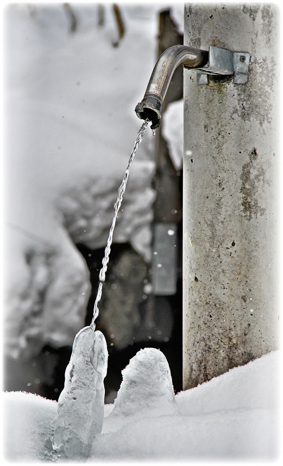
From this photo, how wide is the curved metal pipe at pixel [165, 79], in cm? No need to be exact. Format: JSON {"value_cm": 4}
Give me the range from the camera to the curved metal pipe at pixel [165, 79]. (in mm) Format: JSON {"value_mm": 925}
